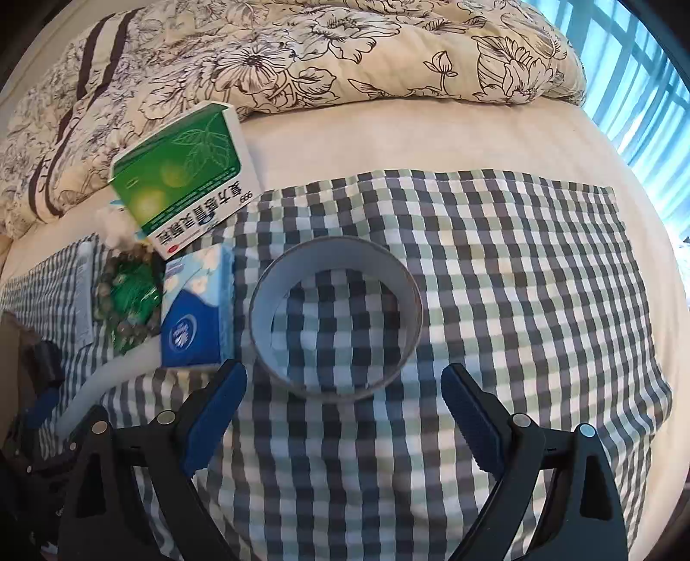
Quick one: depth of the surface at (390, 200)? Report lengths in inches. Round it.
approx. 6 inches
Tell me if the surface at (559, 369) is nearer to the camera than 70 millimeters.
no
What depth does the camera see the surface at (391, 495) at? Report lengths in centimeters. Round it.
approx. 11 centimeters
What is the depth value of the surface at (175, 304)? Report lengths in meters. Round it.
approx. 0.14 meters
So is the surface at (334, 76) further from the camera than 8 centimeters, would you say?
yes
